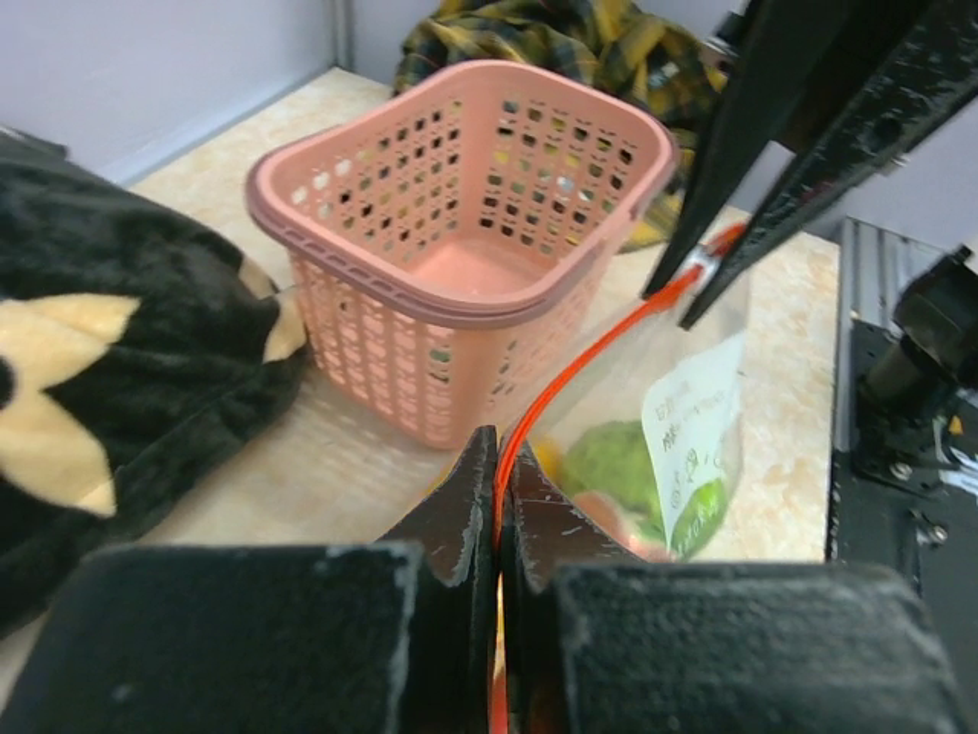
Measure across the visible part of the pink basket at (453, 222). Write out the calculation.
Real size ≈ 29.8 cm
Edges: (330, 377), (535, 69)
Size in the image = √((535 - 330)² + (377 - 69)²) = 370 px
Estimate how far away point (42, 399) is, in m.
0.278
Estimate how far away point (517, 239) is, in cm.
58.4
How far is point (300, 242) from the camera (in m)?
0.312
